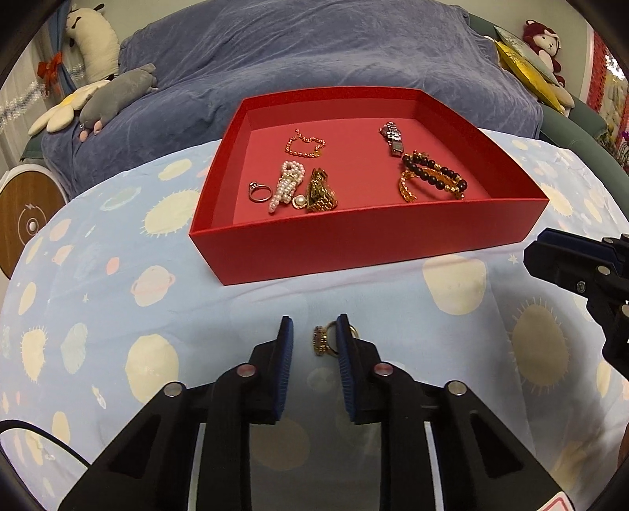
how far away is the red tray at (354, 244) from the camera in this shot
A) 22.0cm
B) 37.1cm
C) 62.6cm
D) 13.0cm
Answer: D
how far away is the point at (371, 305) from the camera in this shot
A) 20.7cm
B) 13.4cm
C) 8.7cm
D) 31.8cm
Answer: B
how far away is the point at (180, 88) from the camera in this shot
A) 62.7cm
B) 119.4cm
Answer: A
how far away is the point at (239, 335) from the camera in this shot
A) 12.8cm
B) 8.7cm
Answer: A
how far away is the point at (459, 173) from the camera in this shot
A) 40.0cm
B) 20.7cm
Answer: B
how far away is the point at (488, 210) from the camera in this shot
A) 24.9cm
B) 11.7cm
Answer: B
